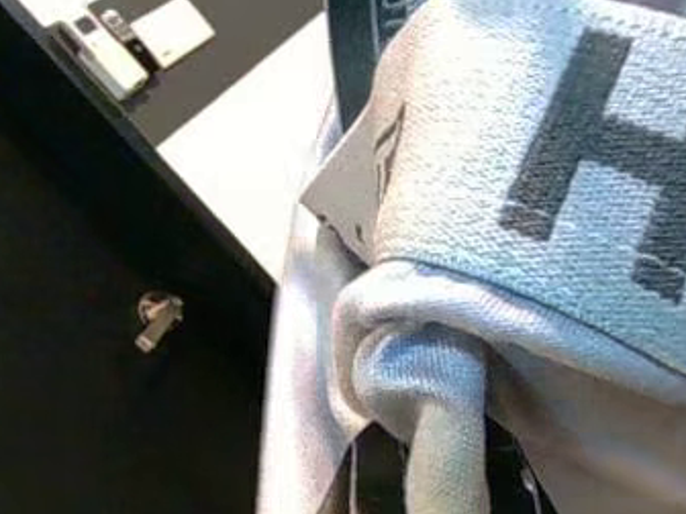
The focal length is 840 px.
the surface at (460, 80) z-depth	8.5 cm
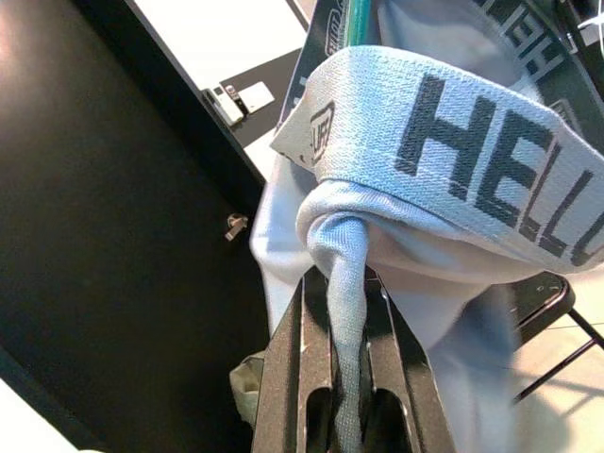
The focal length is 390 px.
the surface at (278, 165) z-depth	15.7 cm
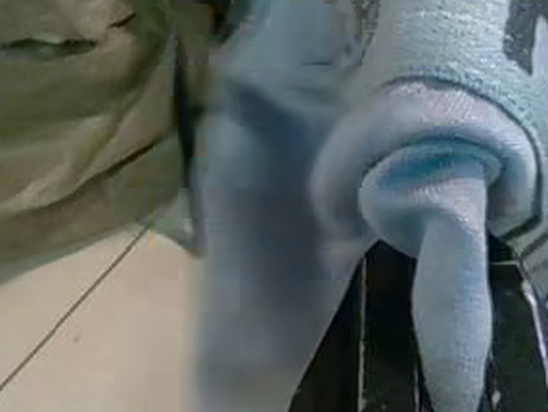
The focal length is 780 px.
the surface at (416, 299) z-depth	7.4 cm
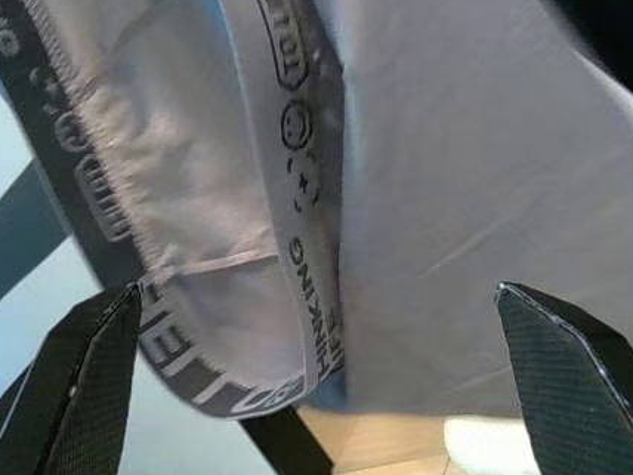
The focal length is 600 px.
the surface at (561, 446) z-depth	9.0 cm
